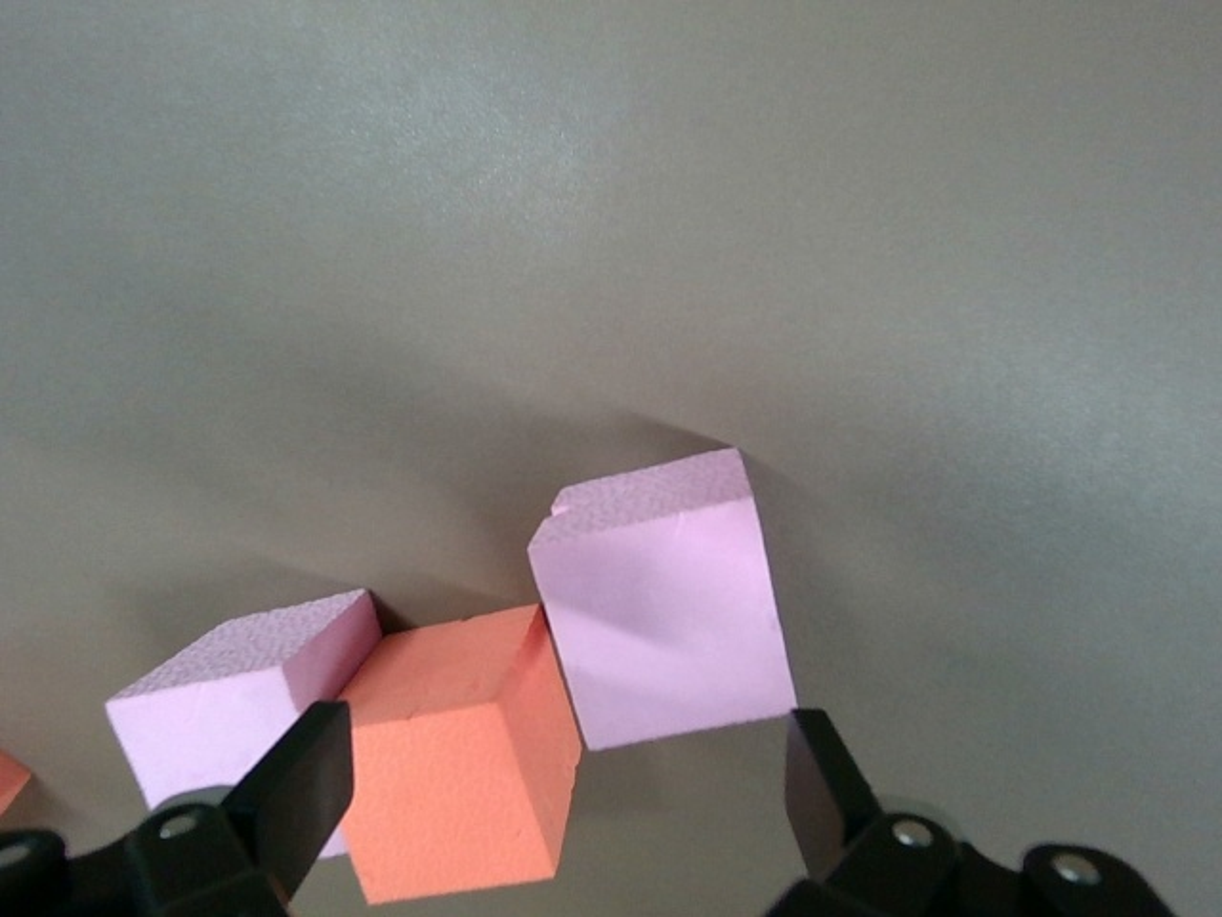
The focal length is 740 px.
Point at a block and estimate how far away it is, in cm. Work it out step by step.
Pixel: (646, 558)
Edges: (552, 630), (768, 578)
Span in the image = √((768 − 552)² + (630 − 578)²) = 222 px
Real span ≈ 5.8 cm
Distance from the camera = focal length × real span ÷ span in the image = 740 × 5.8 ÷ 222 = 19.3 cm
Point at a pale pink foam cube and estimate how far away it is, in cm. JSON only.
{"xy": [205, 715], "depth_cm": 21.5}
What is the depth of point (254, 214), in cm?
23.6
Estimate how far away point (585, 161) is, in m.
0.224
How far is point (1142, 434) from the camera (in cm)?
23.0
